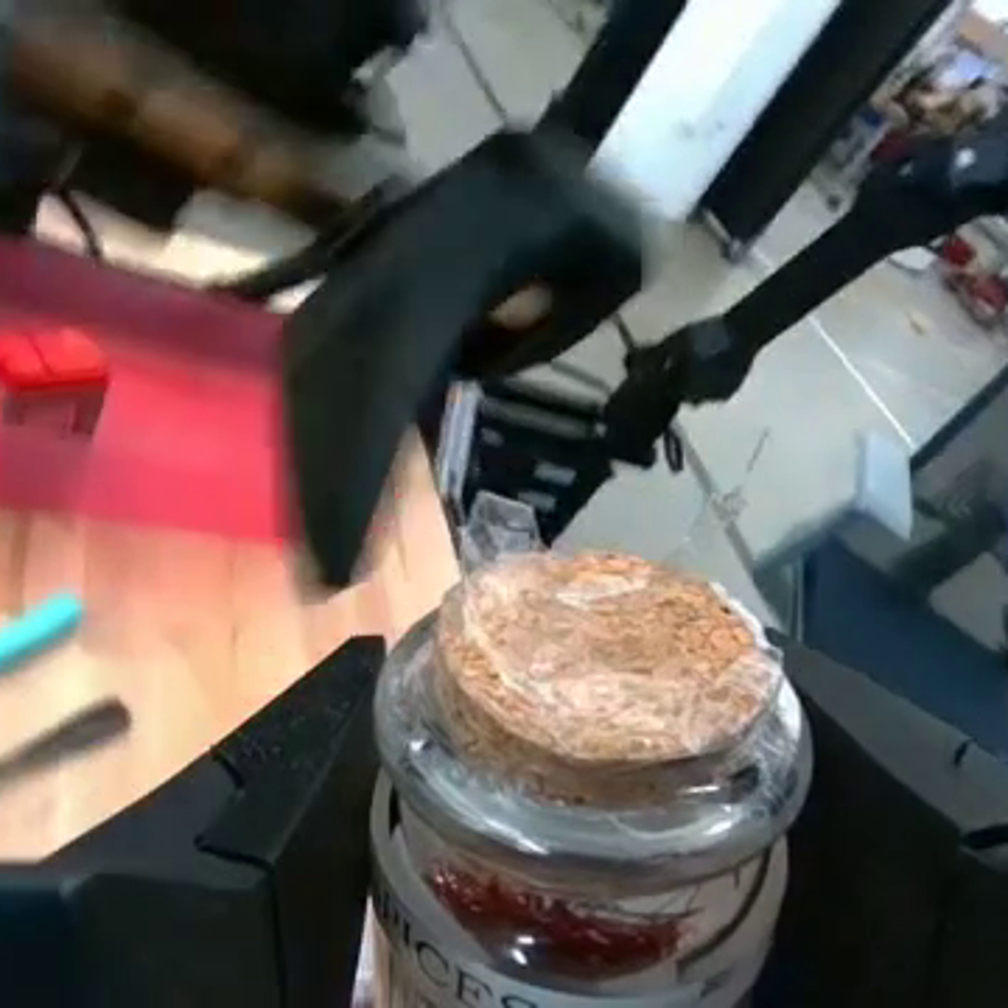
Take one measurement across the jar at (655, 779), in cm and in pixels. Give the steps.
Physical size ≈ 3.7 cm
Edge pixels: (382, 779), (807, 779)
Size in the image = 807 − 382 = 425 px
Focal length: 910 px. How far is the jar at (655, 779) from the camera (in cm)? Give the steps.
Distance = focal length × physical size ÷ size in the image = 910 × 3.7 ÷ 425 = 7.9 cm
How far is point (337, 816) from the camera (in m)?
0.079
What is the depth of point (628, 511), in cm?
261.8
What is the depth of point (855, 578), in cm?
173.7
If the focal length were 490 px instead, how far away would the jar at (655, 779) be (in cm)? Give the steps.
Distance = focal length × physical size ÷ size in the image = 490 × 3.7 ÷ 425 = 4.3 cm
